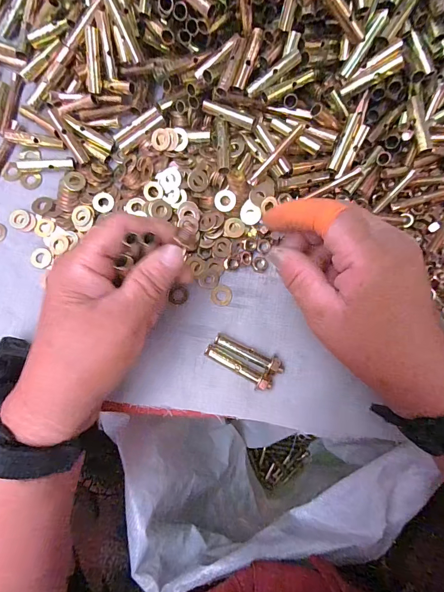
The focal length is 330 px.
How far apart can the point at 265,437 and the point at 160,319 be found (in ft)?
1.28

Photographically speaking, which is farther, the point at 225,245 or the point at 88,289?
the point at 225,245

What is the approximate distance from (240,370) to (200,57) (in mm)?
245

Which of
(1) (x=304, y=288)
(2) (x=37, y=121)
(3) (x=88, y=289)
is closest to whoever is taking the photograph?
(3) (x=88, y=289)

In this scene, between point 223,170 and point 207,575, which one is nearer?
point 223,170

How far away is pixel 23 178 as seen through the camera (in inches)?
10.81

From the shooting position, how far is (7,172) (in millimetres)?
274

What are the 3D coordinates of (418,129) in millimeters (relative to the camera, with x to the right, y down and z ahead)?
(144, -122, 243)

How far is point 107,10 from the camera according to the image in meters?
0.25

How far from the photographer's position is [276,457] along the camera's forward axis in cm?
67.9

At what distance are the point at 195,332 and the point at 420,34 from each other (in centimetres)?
27.7

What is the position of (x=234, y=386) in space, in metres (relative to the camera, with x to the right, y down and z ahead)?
(0.010, 0.070, 0.257)

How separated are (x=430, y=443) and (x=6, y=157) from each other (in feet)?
1.21

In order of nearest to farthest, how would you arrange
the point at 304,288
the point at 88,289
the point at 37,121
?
1. the point at 88,289
2. the point at 304,288
3. the point at 37,121

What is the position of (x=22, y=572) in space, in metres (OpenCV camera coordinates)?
(-0.117, 0.162, 0.195)

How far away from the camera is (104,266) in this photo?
0.608 feet

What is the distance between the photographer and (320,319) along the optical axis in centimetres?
19.1

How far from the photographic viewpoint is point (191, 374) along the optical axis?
0.26 metres

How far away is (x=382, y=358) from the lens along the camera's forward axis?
0.576 feet

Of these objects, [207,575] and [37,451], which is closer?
[37,451]

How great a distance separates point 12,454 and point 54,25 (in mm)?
319

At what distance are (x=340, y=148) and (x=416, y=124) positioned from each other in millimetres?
54

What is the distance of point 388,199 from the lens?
0.882ft
